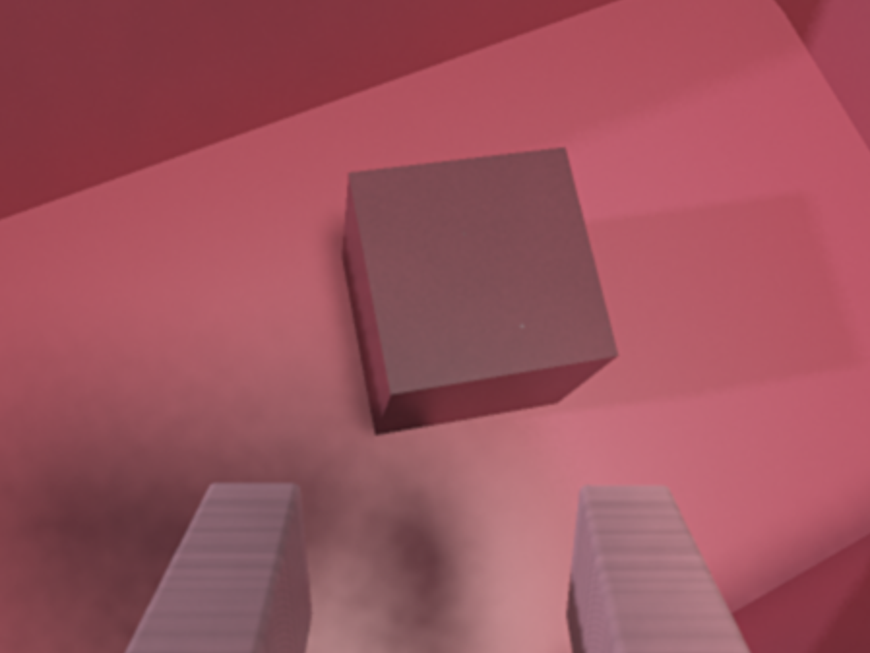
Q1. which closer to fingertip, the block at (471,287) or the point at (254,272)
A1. The block at (471,287)

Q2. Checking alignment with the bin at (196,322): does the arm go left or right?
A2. Left

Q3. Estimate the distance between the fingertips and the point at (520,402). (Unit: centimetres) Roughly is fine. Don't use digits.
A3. Eight centimetres

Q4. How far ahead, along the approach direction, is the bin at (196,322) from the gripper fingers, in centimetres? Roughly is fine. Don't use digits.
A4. Nine centimetres

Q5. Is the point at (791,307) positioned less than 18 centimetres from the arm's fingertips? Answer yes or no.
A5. Yes

